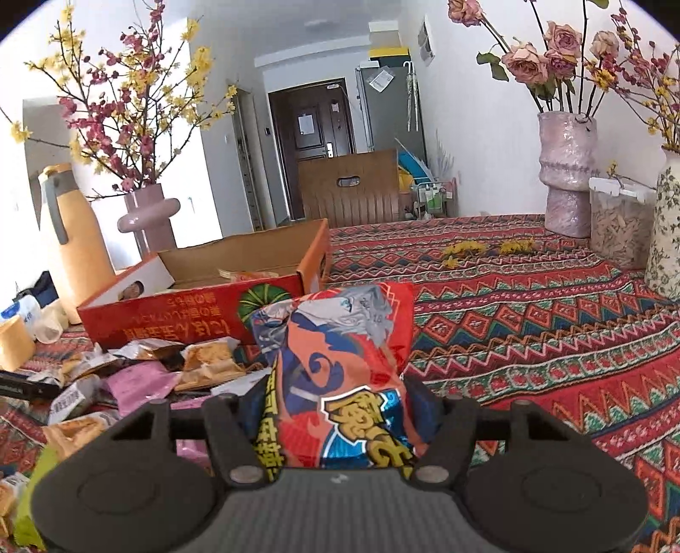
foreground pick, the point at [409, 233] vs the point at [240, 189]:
point at [409, 233]
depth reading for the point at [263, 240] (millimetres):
487
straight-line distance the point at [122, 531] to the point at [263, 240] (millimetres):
485
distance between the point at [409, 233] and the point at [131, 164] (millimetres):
574
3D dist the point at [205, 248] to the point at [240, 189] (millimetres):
3109
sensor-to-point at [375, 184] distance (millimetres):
1145
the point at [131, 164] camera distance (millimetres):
470
